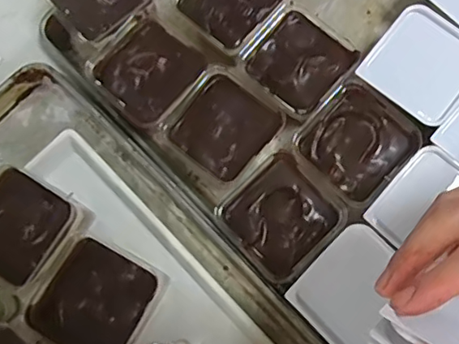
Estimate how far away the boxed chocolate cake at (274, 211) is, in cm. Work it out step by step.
Endpoints: (318, 189), (248, 259)
Actual size ≈ 9.3 cm
Size in pixels = √((318 - 248)² + (259 - 189)²) = 99 px
Focal length ≈ 550 px
Distance = focal length × actual size / size in pixels = 550 × 9.3 / 99 = 51.7 cm
